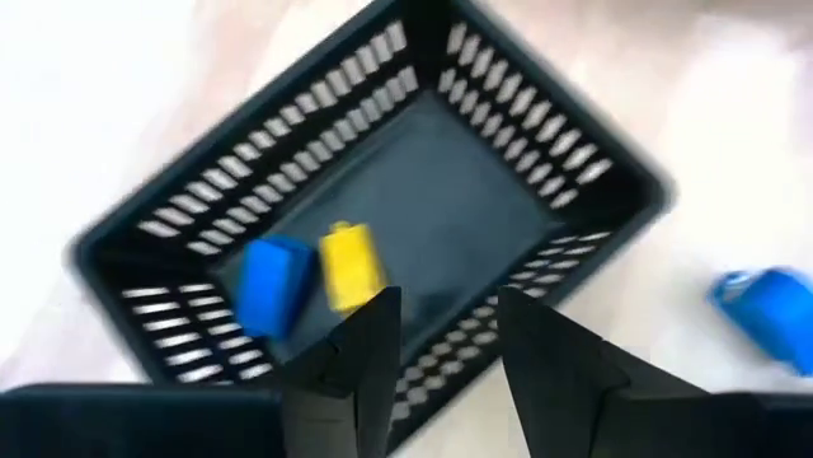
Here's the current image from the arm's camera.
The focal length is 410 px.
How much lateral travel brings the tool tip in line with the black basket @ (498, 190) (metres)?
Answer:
0.028 m to the right
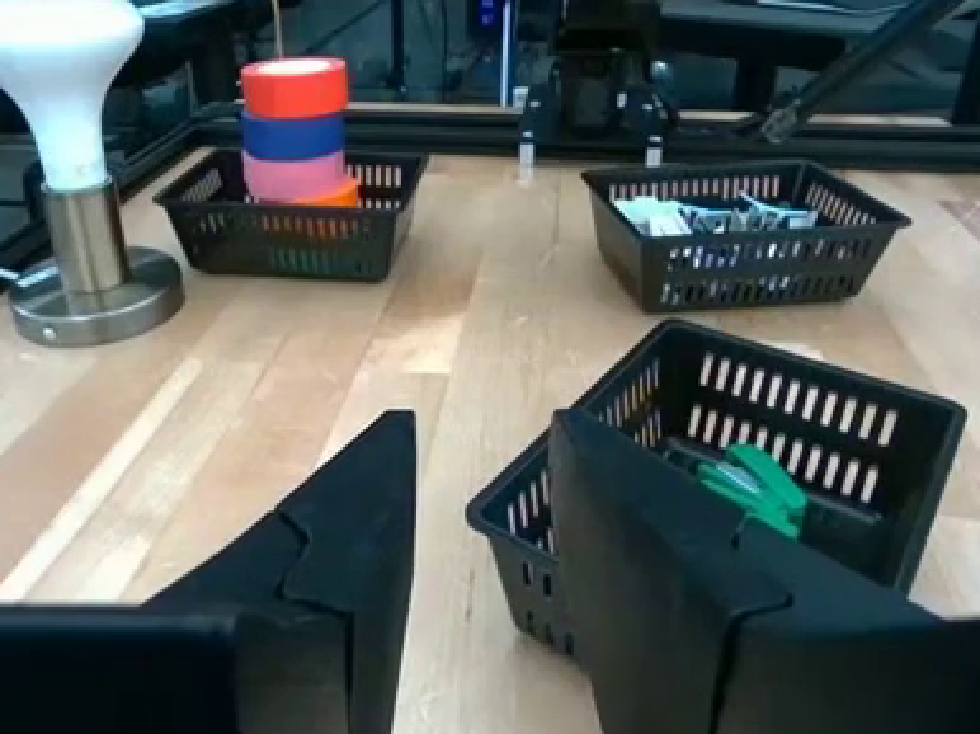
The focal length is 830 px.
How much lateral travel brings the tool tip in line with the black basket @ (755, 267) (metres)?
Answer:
0.182 m to the right
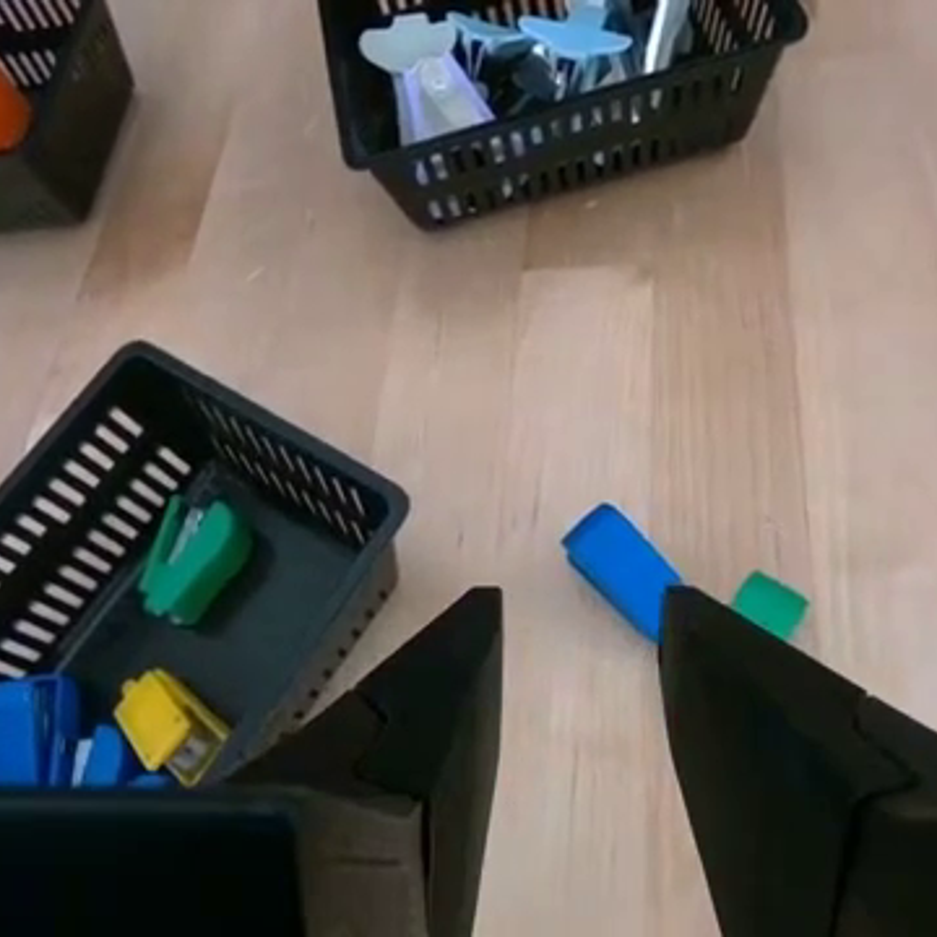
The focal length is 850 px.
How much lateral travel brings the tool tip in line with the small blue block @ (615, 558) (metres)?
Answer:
0.022 m to the right
